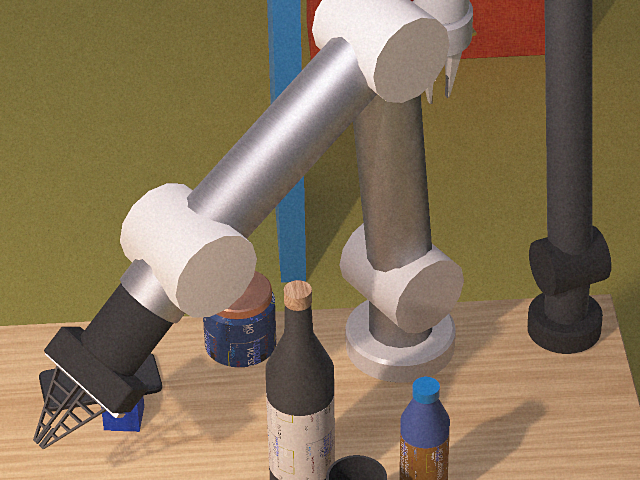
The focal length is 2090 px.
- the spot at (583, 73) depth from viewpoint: 239 cm
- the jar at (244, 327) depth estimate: 253 cm
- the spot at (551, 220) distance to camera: 250 cm
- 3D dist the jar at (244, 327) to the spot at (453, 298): 26 cm
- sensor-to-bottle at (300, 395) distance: 228 cm
